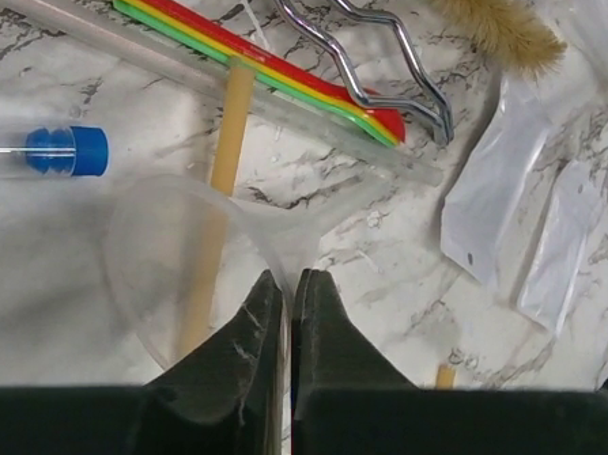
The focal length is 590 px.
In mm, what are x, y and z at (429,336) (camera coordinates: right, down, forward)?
(59, 51, 275)

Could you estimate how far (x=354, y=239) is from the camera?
0.757 feet

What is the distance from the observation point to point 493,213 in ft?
0.929

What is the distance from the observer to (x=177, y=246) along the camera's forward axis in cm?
18.0

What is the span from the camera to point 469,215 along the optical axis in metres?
0.269

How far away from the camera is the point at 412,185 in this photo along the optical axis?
247mm

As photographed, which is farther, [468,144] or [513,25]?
[468,144]

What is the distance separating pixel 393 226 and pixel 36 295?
14.0 cm

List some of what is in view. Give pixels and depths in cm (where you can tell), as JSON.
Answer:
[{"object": "clear plastic funnel", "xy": [188, 264]}, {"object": "amber rubber tube", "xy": [225, 162], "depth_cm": 17.7}, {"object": "bristle brush", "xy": [493, 6], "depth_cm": 23.8}]

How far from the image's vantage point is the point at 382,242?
242 millimetres

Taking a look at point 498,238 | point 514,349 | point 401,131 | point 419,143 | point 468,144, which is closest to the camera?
point 401,131

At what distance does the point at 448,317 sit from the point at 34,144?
204 mm

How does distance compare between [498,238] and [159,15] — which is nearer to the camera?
[159,15]

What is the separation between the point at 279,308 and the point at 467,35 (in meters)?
0.185

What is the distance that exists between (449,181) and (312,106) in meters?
0.090

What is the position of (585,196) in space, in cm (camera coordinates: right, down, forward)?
(17.3, -1.9, 35.4)

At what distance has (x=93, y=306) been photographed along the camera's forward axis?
0.166m

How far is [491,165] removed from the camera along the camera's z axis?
27.0 centimetres
